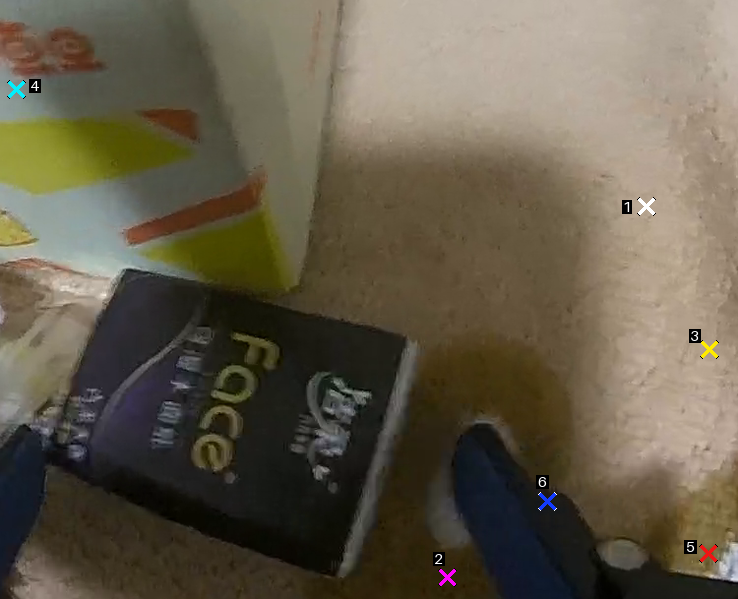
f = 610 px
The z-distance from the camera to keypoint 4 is 0.061 metres.
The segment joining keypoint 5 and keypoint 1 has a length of 0.084 metres.
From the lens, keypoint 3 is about 0.130 metres away.
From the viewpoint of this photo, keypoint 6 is 0.090 metres away.
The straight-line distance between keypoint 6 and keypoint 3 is 0.070 metres.
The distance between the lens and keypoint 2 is 0.118 metres.
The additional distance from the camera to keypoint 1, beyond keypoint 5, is 0.026 metres.
